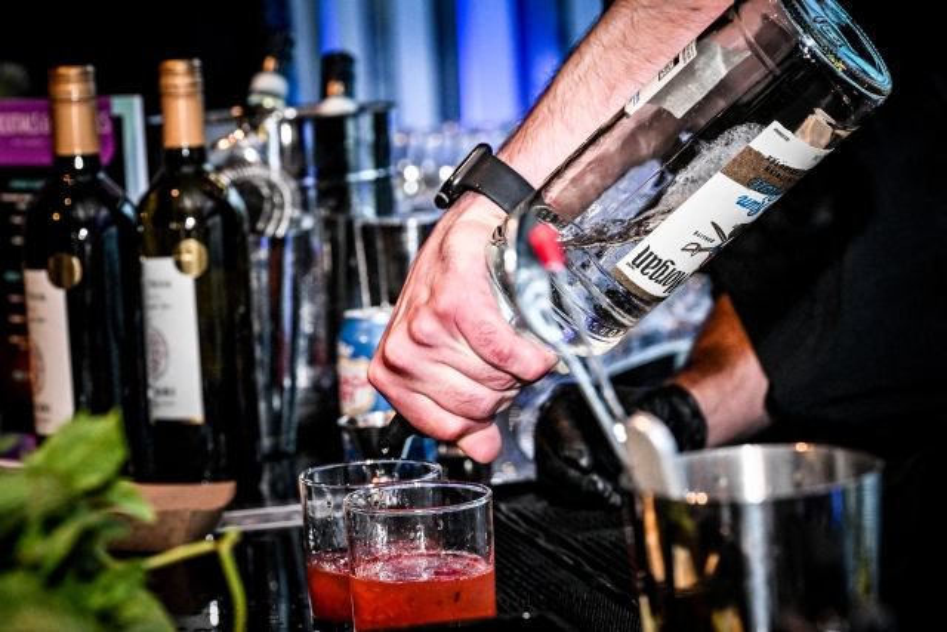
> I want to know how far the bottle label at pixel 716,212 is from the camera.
3.1 feet.
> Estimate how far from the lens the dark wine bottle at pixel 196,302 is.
4.5 feet.
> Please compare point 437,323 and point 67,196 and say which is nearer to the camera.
Point 437,323.
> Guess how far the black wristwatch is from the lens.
3.6 feet.
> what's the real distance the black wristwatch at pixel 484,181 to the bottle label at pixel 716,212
0.6 feet.
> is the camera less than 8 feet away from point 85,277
Yes.
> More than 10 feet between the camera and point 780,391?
No.
